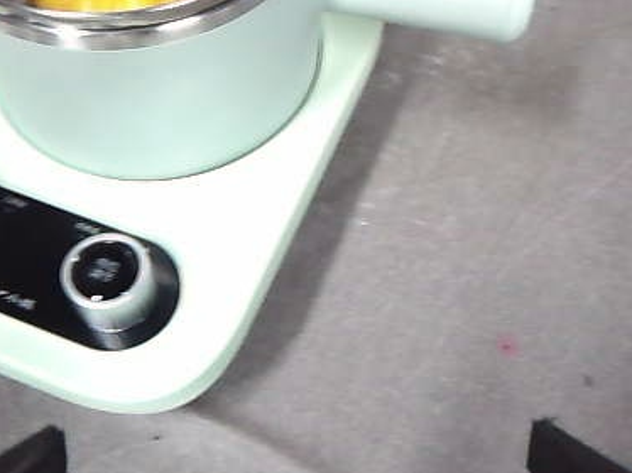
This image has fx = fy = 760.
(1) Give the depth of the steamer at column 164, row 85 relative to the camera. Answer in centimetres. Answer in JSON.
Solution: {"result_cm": 27.9}
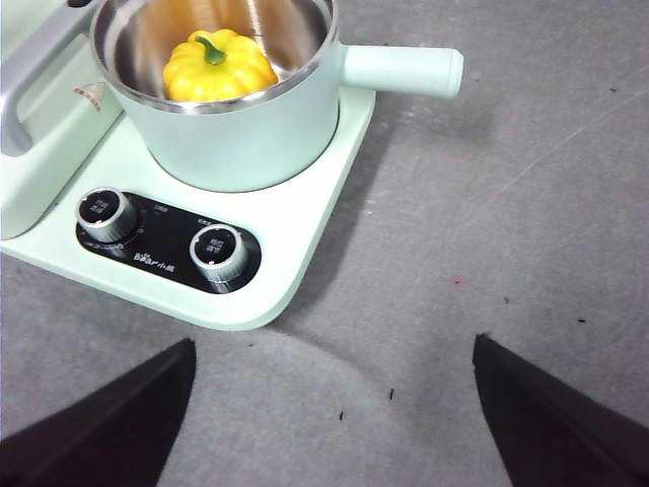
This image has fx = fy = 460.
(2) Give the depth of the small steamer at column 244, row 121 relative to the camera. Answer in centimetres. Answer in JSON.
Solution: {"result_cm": 27.1}
